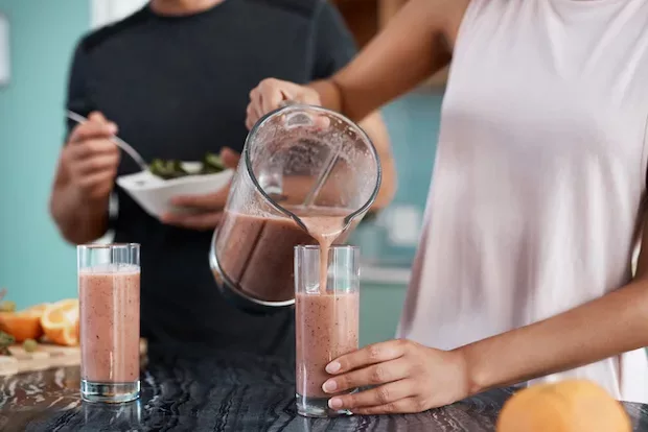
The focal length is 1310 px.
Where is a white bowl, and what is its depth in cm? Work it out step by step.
Location: (171, 188)
Opposite edges: (129, 193), (231, 177)
Size in pixels = sqrt((231 - 129)^2 + (193 - 177)^2) = 103 px
True size: about 13.1 cm
Depth = focal length * true size / size in pixels = 1310 * 13.1 / 103 = 166.6 cm
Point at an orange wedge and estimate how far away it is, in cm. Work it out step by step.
Location: (62, 322)
Opposite edges: (61, 301), (62, 344)
Size in pixels = sqrt((62 - 61)^2 + (344 - 301)^2) = 43 px
True size: about 5.0 cm
Depth = focal length * true size / size in pixels = 1310 * 5.0 / 43 = 152.3 cm
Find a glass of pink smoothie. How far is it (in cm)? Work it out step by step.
Location: (324, 320)
Opposite edges: (314, 416), (330, 247)
Size in pixels = sqrt((330 - 314)^2 + (416 - 247)^2) = 170 px
True size: about 15.4 cm
Depth = focal length * true size / size in pixels = 1310 * 15.4 / 170 = 118.7 cm
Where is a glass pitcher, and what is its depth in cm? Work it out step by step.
Location: (291, 200)
Opposite edges: (230, 298), (343, 117)
Size in pixels = sqrt((343 - 230)^2 + (298 - 117)^2) = 213 px
True size: about 21.9 cm
Depth = focal length * true size / size in pixels = 1310 * 21.9 / 213 = 134.7 cm
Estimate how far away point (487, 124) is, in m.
1.367
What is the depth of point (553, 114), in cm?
132.7
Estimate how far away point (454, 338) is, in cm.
139.7
